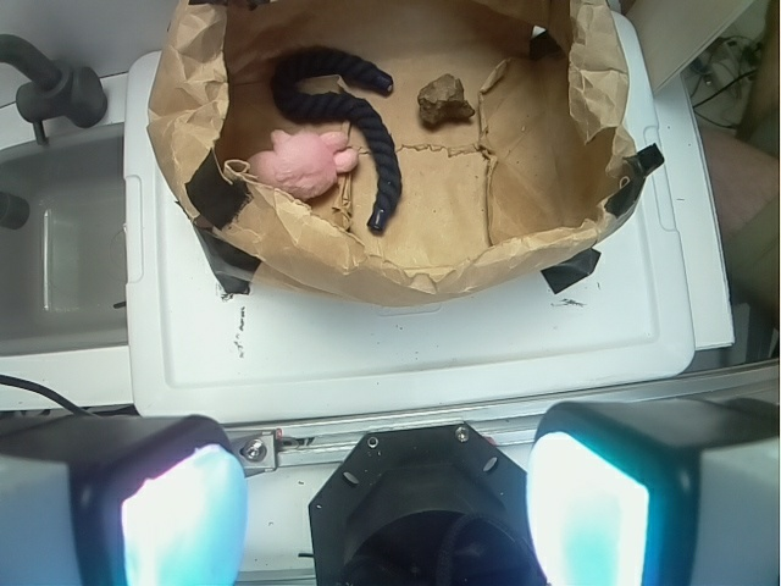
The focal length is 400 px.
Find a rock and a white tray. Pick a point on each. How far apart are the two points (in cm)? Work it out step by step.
Rock: pixel (446, 99), depth: about 27.1 cm
White tray: pixel (403, 343), depth: about 28.7 cm
Gap across the image: about 17.1 cm
Depth gap = 28.7 - 27.1 = 1.6 cm
Straight-line distance = sqrt(gap across the image^2 + depth gap^2) = sqrt(17.1^2 + 1.6^2) = 17.2 cm
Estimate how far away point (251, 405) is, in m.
0.285
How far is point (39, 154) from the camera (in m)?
0.323
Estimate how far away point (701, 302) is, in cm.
28.5
